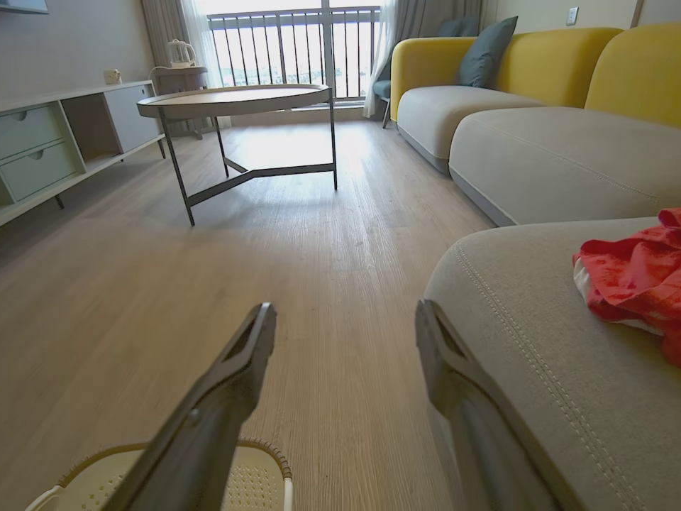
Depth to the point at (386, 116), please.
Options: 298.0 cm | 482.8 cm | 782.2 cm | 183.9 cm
298.0 cm
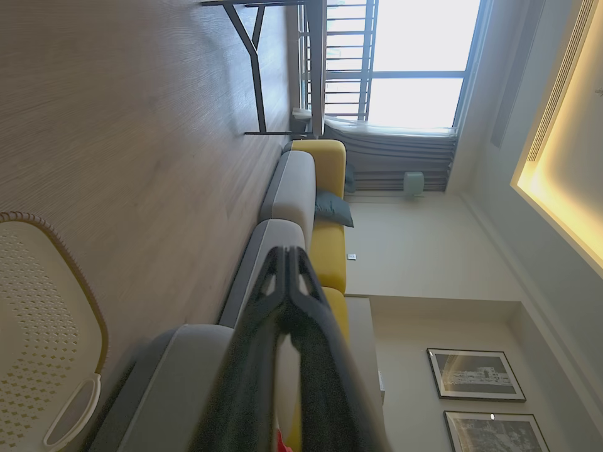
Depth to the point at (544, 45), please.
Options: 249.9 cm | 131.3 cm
249.9 cm
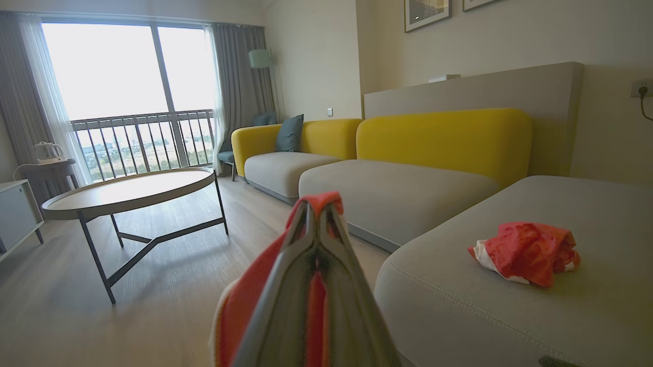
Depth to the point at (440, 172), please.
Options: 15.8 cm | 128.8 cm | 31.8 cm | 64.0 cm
128.8 cm
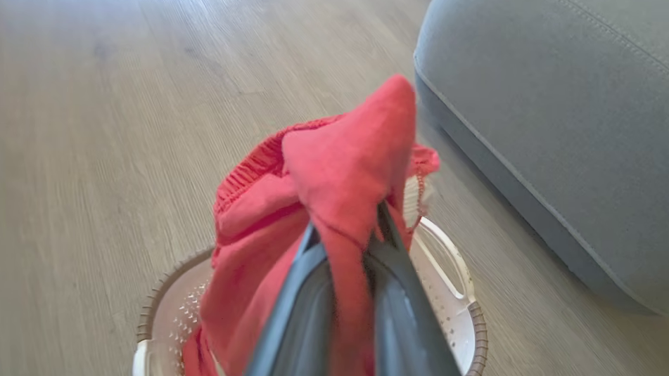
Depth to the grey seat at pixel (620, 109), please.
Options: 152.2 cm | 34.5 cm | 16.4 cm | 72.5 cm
34.5 cm
